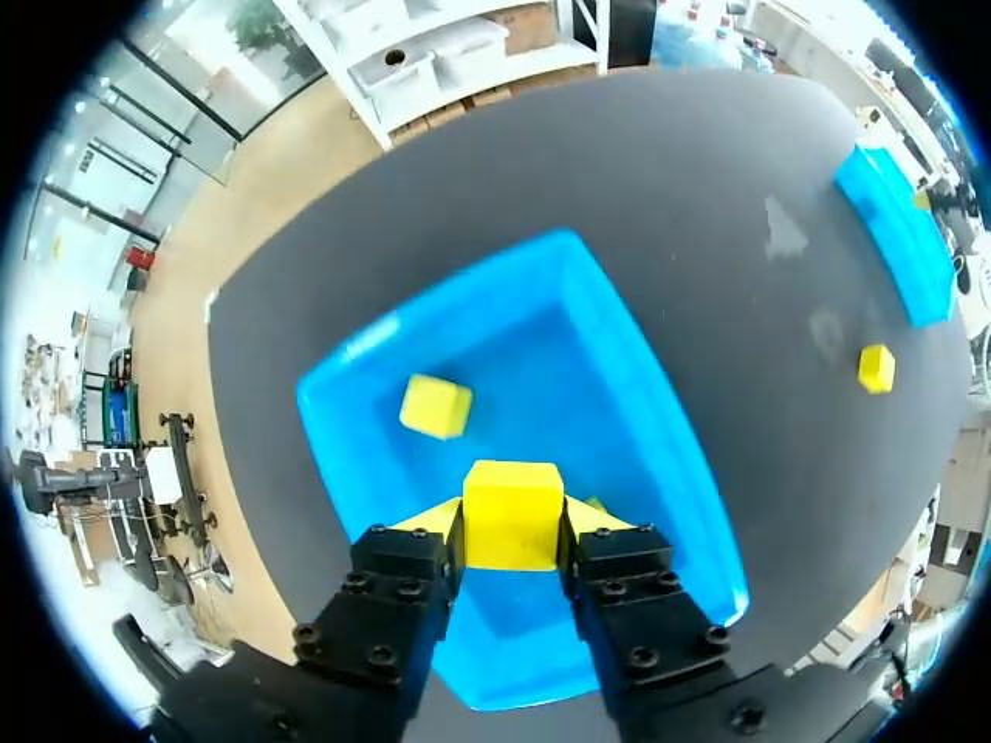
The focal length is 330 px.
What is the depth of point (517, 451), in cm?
20.0
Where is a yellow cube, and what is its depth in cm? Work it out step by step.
Pixel: (435, 403)
Opposite edges: (427, 433), (443, 380)
Size in the image = √((443 − 427)² + (433 − 380)²) = 55 px
Real size ≈ 3.2 cm
Depth = focal length × real size ÷ size in the image = 330 × 3.2 ÷ 55 = 19.2 cm
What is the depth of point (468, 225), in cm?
22.8
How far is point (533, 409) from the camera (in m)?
0.20
